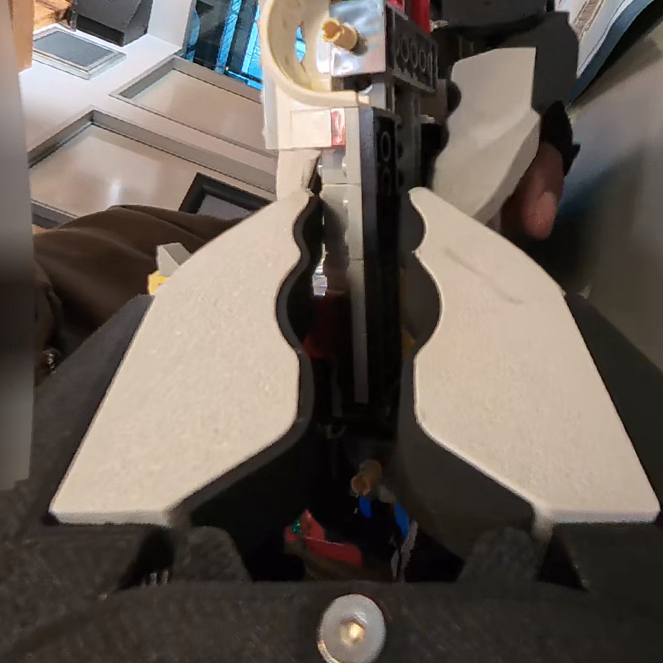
So which is further, the spot at pixel (146, 356) or the spot at pixel (184, 171)? Reply in plain English.
Answer:
Checking the spot at pixel (146, 356) against the spot at pixel (184, 171), the farther from the camera turns out to be the spot at pixel (184, 171).
How far into the scene is the spot at pixel (130, 53), counting from the camera? Reply in plain English.
Answer:
Measured from the camera, the spot at pixel (130, 53) is 400 centimetres away.
Can you see whether the spot at pixel (123, 36) or the spot at pixel (24, 592) is farther from the camera? Reply in plain English.
Answer:
Of the spot at pixel (123, 36) and the spot at pixel (24, 592), the one farther from the camera is the spot at pixel (123, 36).
100 centimetres: is the spot at pixel (59, 156) farther than that from the camera?
Answer:
yes
What is the depth value of the spot at pixel (272, 103)? Reply in plain English.
Answer:
In camera coordinates, the spot at pixel (272, 103) has a depth of 12 centimetres.
I'm wondering how far the spot at pixel (130, 53) is from the spot at pixel (272, 103). Reply in plain English.
Answer:
Measured point to point, the spot at pixel (272, 103) and the spot at pixel (130, 53) are 460 centimetres apart.
